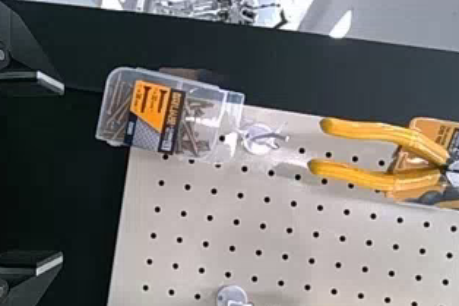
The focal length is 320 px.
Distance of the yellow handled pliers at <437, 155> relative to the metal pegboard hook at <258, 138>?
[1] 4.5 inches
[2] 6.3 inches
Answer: 2
